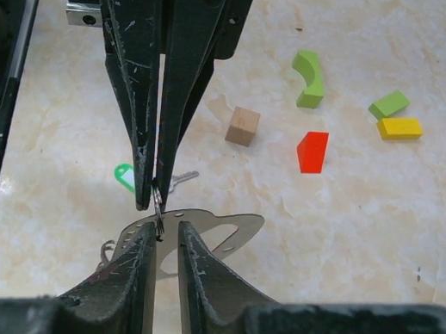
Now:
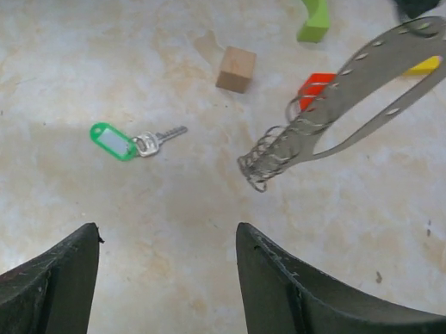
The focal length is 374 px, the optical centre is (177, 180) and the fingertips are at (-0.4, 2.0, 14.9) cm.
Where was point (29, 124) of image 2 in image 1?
[64, 161]
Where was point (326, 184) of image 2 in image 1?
[322, 228]
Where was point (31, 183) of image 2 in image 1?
[60, 211]
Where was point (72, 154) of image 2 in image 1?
[98, 188]
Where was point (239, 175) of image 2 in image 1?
[243, 215]
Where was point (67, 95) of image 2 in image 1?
[97, 139]
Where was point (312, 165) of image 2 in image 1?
[309, 211]
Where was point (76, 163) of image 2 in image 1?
[100, 196]
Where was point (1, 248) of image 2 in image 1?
[28, 265]
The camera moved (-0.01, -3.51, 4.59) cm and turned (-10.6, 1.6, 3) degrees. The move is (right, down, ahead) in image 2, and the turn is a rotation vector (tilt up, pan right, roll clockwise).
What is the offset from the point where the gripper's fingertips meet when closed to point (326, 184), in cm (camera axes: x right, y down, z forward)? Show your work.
In image 1: (322, 228)
Lens distortion: small
With the camera's turn undone = (322, 228) rotated by (10.6, -1.6, -3) degrees = (310, 151)
Parallax in y = 151 - 184 = -33 px
Pixels from centre = 151 - 180 = -29 px
Depth = (focal length * move down - pixels from centre * move ahead) / parallax = (374 * (-3.51) - (-29) * 4.59) / (-33) = (-1312.74 - (-133.11)) / (-33) = -1179.63 / (-33) = 35.7 cm
Right of the camera = (x - centre x) * depth / focal length = (326 - 177) * 35.7 / 374 = 14.2 cm
Down from the camera = (y - centre y) * depth / focal length = (184 - 180) * 35.7 / 374 = 0.4 cm
Offset = (right, down, depth) - fingertips = (14.2, 0.4, 35.7) - (-0.4, 2.0, 14.9) = (14.6, -1.6, 20.8) cm
Would closing now pinch that exact spot? no
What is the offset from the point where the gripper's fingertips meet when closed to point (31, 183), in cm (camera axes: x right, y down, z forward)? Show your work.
In image 1: (60, 211)
Lens distortion: small
With the camera's turn undone = (60, 211) rotated by (10.6, -1.6, -3) degrees = (48, 148)
Parallax in y = 148 - 183 = -35 px
Pixels from centre = 148 - 180 = -32 px
Depth = (focal length * move down - pixels from centre * move ahead) / parallax = (374 * (-3.51) - (-32) * 4.59) / (-35) = (-1312.74 - (-146.88)) / (-35) = -1165.86 / (-35) = 33.3 cm
Right of the camera = (x - centre x) * depth / focal length = (31 - 177) * 33.3 / 374 = -13.0 cm
Down from the camera = (y - centre y) * depth / focal length = (183 - 180) * 33.3 / 374 = 0.3 cm
Offset = (right, down, depth) - fingertips = (-13.0, 0.3, 33.3) - (-0.4, 2.0, 14.9) = (-12.6, -1.7, 18.4) cm
Would closing now pinch that exact spot? no
